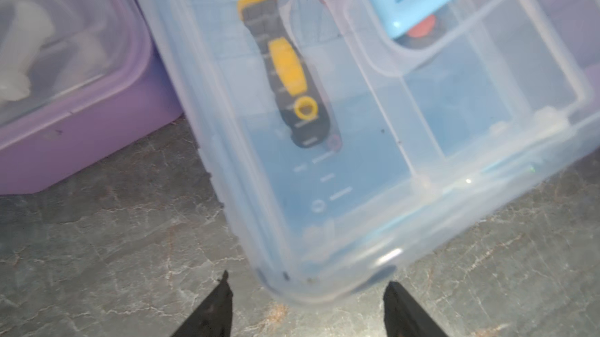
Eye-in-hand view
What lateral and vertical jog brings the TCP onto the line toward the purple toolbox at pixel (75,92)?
left by 10.8cm, up by 6.9cm
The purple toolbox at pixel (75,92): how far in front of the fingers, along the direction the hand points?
approximately 4.9cm
